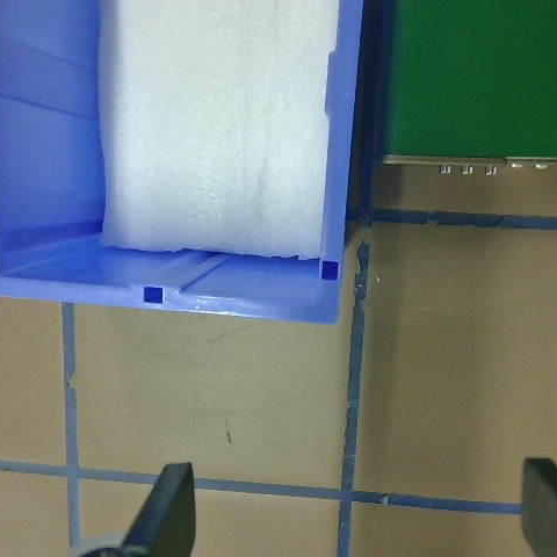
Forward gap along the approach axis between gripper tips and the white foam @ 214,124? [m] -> 0.246
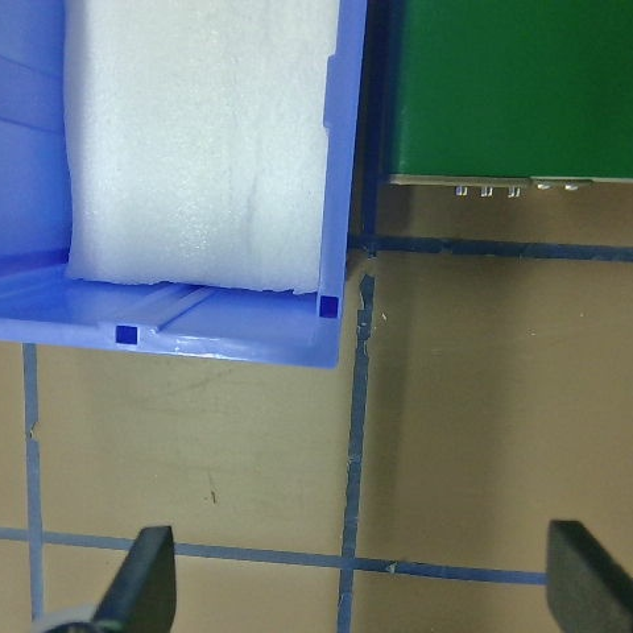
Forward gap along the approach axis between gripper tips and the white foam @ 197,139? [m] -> 0.243
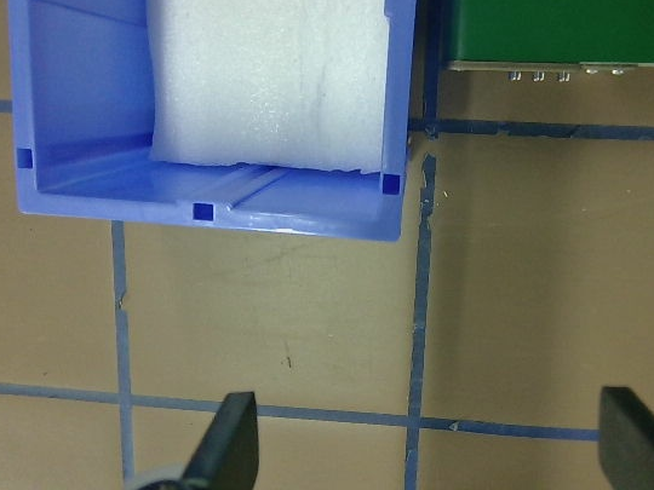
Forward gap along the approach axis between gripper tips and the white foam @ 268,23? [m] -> 0.238
